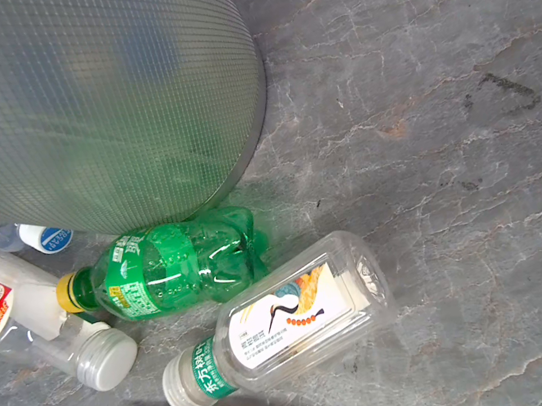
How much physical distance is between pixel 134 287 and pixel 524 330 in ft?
0.842

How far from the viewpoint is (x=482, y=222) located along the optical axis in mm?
239

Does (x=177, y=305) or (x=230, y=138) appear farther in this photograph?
(x=230, y=138)

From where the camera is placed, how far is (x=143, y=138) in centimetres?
23.4

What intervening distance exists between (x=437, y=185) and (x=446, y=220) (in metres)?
0.024

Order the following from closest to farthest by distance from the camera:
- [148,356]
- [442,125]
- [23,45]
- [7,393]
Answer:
1. [23,45]
2. [442,125]
3. [148,356]
4. [7,393]

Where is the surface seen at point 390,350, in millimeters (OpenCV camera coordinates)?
(83, 94, 245)

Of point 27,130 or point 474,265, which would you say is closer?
point 27,130

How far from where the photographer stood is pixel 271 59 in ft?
1.098

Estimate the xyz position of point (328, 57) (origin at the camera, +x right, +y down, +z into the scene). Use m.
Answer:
(0.049, -0.110, 0.313)

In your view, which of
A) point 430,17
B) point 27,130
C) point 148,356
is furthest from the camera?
point 148,356

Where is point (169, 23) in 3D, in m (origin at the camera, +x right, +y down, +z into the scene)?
(-0.051, -0.087, 0.216)

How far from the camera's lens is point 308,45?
32.3 centimetres

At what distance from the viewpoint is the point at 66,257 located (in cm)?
38.0

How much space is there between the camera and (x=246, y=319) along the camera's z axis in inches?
9.05

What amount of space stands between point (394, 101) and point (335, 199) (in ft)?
0.269

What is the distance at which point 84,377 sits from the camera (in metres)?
0.295

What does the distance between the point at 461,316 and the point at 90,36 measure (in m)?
0.249

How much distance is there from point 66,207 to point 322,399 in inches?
7.89

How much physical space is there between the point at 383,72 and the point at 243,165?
129 mm

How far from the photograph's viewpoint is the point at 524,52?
25.1cm

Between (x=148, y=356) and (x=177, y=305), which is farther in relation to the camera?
(x=148, y=356)

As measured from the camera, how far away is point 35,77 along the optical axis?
17.5 centimetres
